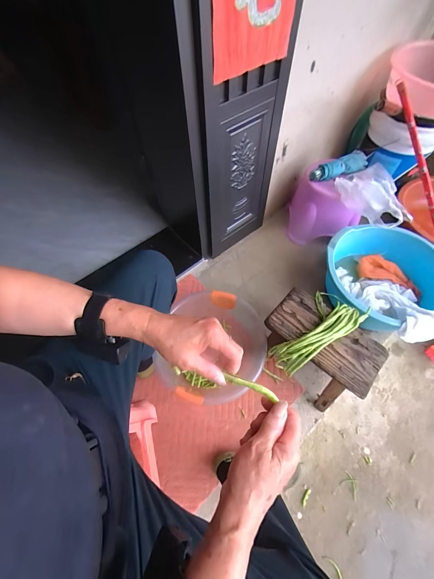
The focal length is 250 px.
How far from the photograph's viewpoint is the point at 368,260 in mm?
816

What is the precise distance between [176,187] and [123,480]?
768 millimetres

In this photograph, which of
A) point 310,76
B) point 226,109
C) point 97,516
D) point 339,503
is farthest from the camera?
point 339,503

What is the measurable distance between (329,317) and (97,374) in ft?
1.697

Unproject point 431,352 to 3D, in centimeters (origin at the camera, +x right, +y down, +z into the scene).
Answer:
(66.3, 19.6, 77.4)

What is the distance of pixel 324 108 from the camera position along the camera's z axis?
68.0 cm

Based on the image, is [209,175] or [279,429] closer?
[279,429]

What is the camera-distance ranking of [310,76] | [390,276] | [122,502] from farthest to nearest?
[390,276], [310,76], [122,502]

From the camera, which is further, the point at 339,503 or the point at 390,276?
the point at 390,276

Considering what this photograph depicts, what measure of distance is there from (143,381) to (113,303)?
525 millimetres

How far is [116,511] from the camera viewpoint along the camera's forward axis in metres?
0.274

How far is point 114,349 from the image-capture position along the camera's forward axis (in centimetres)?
32.5

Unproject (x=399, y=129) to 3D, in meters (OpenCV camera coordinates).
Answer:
(0.507, -0.445, 0.695)

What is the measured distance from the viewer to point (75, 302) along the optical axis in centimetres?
28.9

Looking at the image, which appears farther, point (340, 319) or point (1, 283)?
point (340, 319)

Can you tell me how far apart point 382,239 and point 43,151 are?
109.9cm

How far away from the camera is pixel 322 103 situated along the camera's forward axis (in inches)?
25.88

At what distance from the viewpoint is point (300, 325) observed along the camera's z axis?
627 millimetres

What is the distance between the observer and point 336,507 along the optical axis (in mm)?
657

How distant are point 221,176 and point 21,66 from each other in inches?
23.84

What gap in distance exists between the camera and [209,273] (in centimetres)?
90.4

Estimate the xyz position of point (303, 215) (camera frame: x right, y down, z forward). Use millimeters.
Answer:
(291, -248, 838)

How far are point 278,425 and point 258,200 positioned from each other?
0.682m
